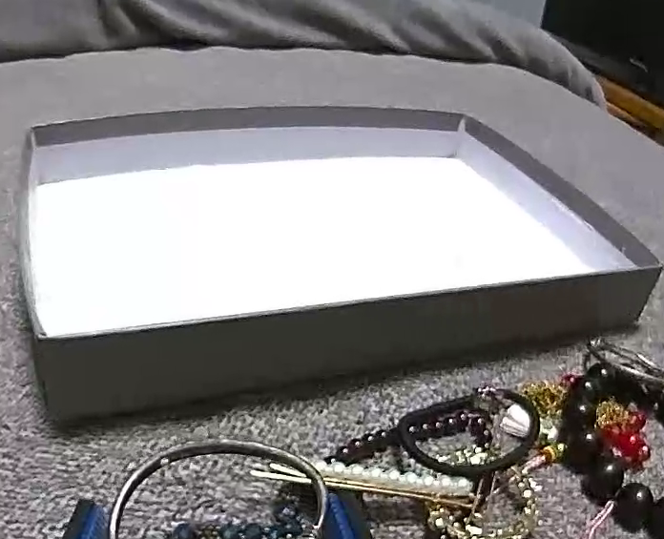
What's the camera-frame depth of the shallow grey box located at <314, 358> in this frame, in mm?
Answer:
190 millimetres
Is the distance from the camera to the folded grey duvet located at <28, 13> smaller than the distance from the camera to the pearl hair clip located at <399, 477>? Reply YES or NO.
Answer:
NO
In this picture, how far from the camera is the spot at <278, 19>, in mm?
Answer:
675 millimetres
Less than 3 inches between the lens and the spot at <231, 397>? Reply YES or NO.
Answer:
NO
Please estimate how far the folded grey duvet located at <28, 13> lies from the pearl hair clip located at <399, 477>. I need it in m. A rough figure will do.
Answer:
0.63 metres
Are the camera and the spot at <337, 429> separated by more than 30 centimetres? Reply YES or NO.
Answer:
NO
